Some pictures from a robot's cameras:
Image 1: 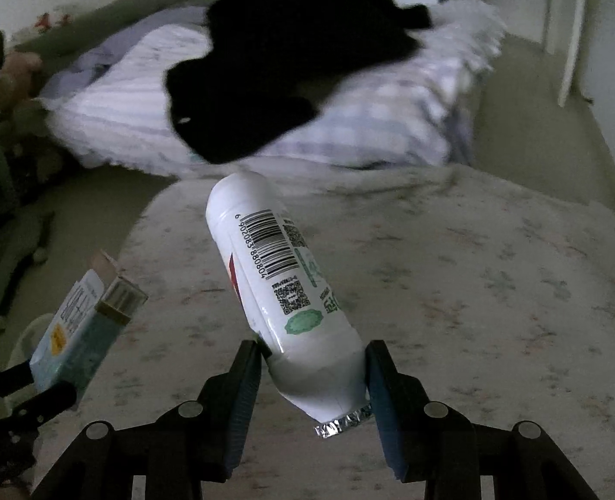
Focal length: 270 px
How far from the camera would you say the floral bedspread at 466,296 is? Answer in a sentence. The z-distance from the camera to the floral bedspread at 466,296 is 27.9 centimetres.
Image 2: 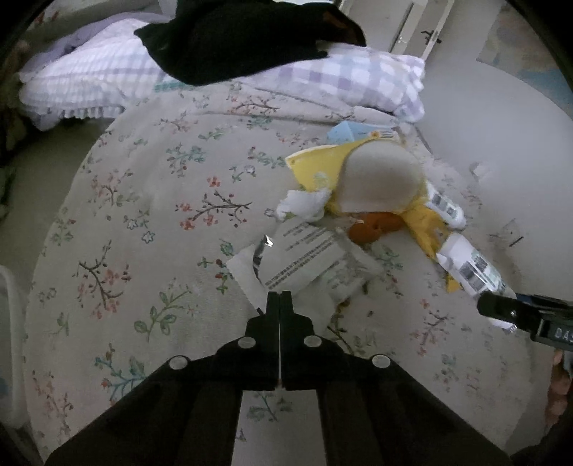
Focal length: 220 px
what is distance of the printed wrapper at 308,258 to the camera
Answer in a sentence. In this image, the depth of the printed wrapper at 308,258 is roughly 14.5 centimetres.
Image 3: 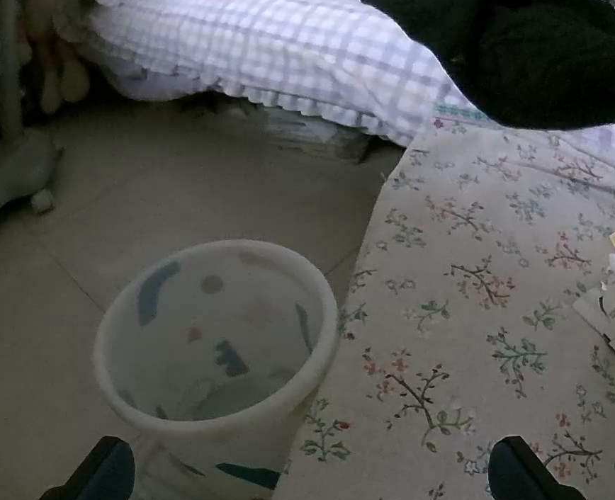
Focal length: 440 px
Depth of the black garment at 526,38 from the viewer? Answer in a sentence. From the viewpoint of this photo, the black garment at 526,38 is 47.8 centimetres away.
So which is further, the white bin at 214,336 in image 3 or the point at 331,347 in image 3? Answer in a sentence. Of the white bin at 214,336 in image 3 and the point at 331,347 in image 3, the camera is farther from the white bin at 214,336 in image 3.
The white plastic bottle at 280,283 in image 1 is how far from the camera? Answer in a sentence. Along the camera's viewing axis, the white plastic bottle at 280,283 in image 1 is 10.8 centimetres out.
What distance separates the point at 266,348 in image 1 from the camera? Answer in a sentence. In camera coordinates, the point at 266,348 in image 1 has a depth of 10.5 centimetres.
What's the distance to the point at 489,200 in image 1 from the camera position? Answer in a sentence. The point at 489,200 in image 1 sits 35.9 centimetres from the camera.
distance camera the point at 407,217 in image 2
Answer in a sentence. The point at 407,217 in image 2 appears at a camera distance of 19.5 centimetres.
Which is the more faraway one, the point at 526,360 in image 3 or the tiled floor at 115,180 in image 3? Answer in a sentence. Comparing the tiled floor at 115,180 in image 3 and the point at 526,360 in image 3, the more distant object is the tiled floor at 115,180 in image 3.
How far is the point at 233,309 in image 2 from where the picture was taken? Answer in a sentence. The point at 233,309 in image 2 lies at roughly 12.9 centimetres from the camera.
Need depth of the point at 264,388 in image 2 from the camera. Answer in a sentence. By my estimate, the point at 264,388 in image 2 is 6.2 centimetres from the camera.
